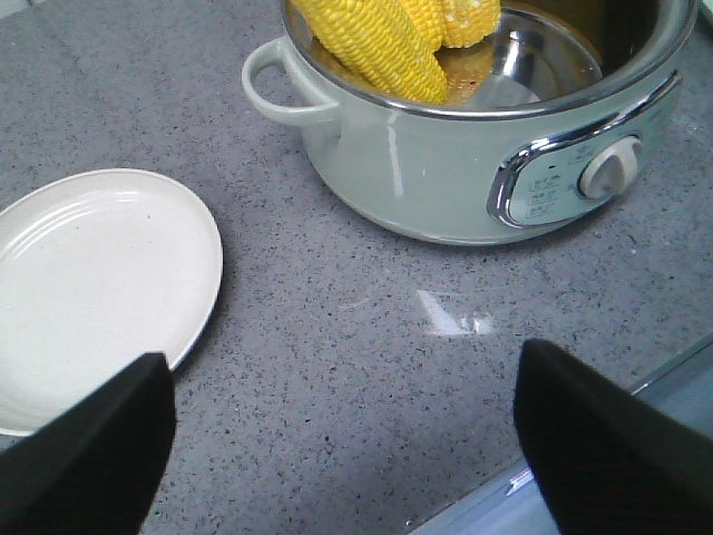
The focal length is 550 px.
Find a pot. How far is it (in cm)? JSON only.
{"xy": [555, 134], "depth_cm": 27.5}
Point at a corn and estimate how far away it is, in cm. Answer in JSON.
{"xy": [372, 36], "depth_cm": 30.5}
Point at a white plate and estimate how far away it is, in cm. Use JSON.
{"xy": [113, 251], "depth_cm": 40.5}
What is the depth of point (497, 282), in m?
0.368
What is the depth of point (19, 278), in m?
0.396
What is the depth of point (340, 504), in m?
0.306
